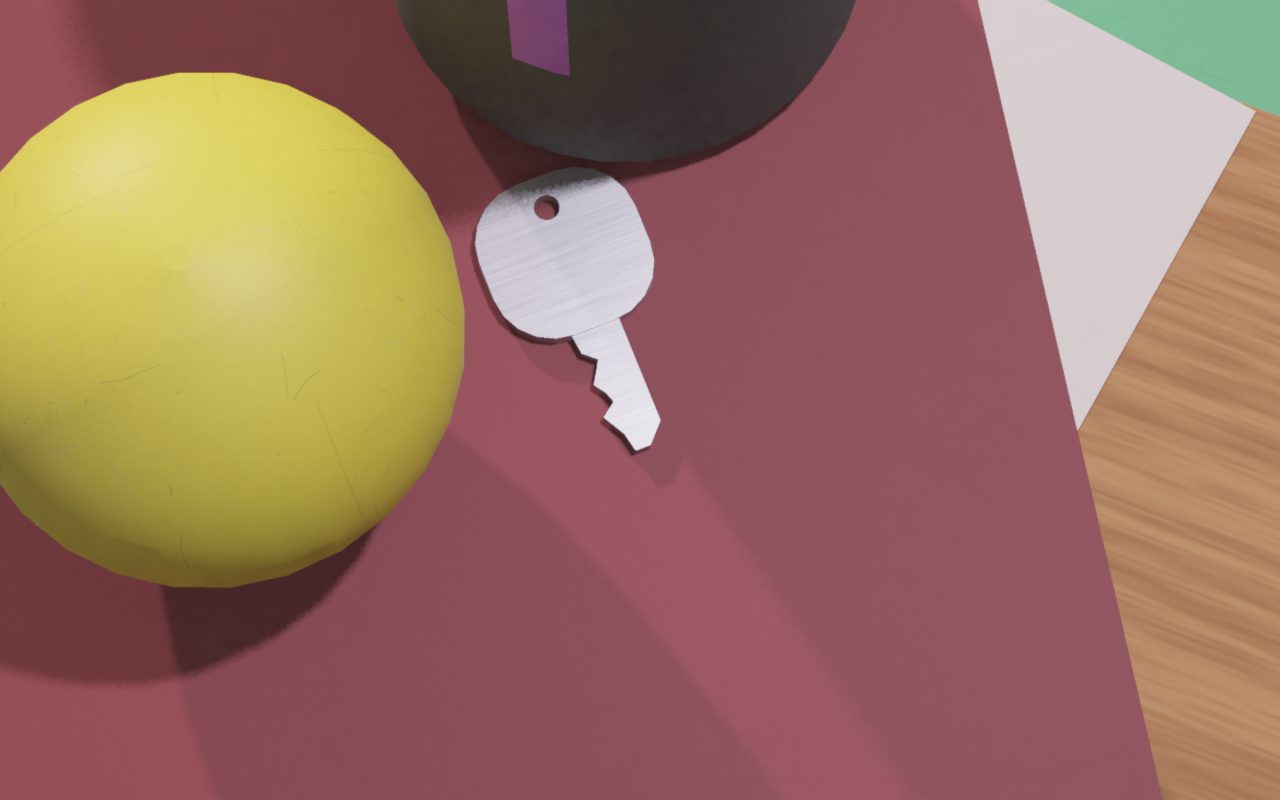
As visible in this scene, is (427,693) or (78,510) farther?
(427,693)

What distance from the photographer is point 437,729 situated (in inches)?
21.82

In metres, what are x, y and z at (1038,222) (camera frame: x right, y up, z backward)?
(0.125, 0.056, -1.179)

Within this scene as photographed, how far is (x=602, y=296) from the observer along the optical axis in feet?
1.863

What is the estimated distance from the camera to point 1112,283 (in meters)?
1.174

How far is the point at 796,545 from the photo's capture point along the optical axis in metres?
0.561

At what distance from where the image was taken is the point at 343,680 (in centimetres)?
55.6

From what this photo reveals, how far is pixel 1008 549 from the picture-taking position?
561 mm

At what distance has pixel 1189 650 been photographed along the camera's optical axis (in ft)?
3.758

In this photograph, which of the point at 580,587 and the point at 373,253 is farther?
the point at 580,587

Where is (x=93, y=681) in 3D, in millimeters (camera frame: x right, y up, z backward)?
(-81, -42, -556)

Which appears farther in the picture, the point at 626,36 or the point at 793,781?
the point at 793,781

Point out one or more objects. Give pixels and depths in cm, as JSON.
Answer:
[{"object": "ball", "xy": [218, 330], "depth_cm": 49.5}]

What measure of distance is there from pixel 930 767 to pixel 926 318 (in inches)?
2.71

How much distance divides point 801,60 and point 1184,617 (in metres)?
0.619

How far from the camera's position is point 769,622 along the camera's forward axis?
0.558 m

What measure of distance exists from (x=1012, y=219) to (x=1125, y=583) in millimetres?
590

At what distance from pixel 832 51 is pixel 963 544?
80 millimetres
